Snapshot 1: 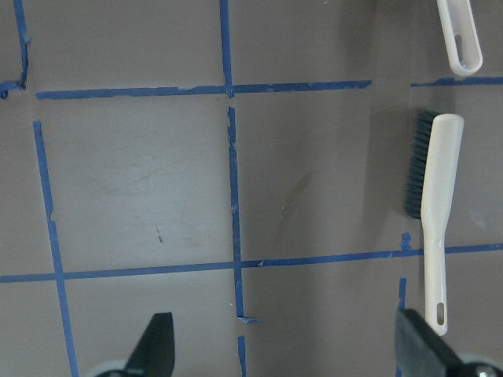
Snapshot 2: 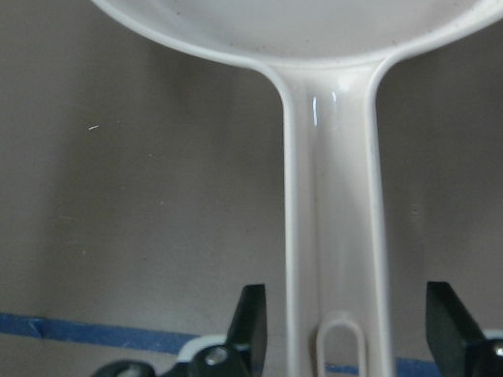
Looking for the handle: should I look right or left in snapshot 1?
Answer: Right
